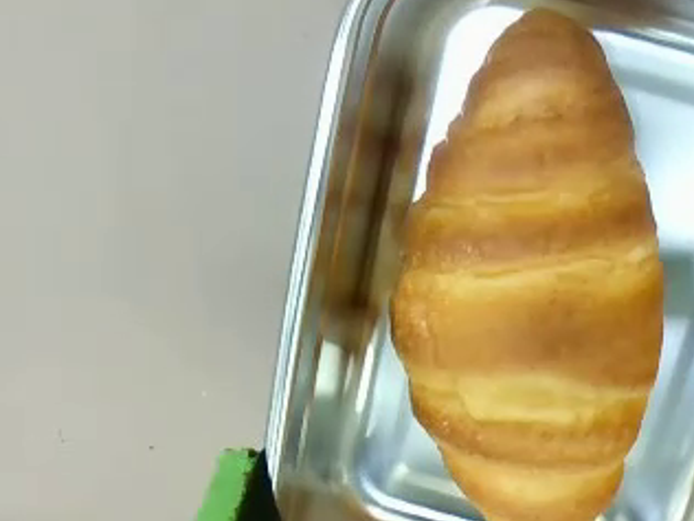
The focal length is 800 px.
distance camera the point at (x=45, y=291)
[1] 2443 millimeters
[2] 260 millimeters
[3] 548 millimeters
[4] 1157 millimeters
[2]
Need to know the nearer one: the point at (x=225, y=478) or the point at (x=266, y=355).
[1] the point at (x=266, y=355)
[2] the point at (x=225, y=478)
[2]
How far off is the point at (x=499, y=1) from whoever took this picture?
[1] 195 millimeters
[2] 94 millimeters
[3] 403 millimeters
[1]
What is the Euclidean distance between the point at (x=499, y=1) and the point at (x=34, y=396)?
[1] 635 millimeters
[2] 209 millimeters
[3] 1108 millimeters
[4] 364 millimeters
[2]
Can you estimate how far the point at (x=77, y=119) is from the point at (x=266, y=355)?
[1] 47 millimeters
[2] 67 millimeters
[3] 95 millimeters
[3]
